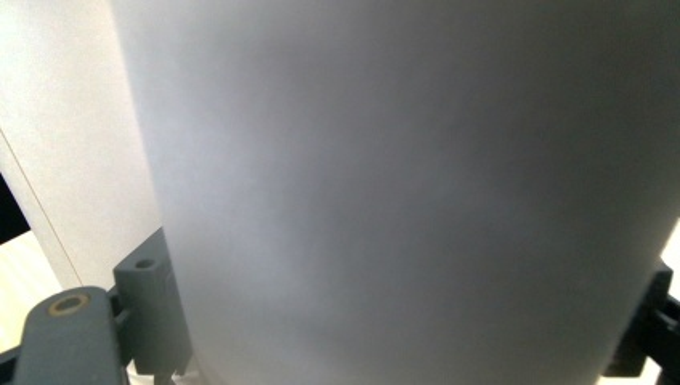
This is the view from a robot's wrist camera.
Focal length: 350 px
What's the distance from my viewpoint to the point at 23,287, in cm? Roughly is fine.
Its depth is about 33cm.

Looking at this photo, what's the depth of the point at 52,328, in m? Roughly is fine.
Estimated at 0.06m.

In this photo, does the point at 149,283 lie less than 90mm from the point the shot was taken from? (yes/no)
Yes

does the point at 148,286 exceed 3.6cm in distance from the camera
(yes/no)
Yes

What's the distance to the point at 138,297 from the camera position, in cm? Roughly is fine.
Somewhere near 7cm.

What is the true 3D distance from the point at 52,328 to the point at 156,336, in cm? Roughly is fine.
Roughly 2cm.

